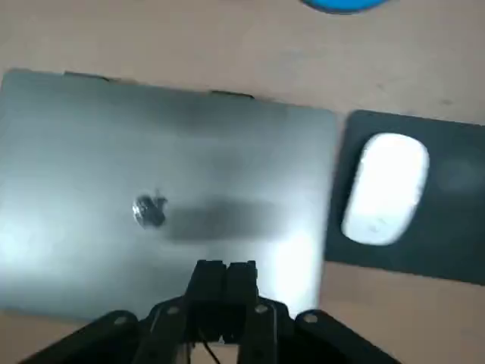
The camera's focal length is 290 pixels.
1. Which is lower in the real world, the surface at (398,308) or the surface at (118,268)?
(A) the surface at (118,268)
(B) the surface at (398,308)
B
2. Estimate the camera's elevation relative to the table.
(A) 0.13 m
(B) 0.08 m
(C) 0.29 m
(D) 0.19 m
C
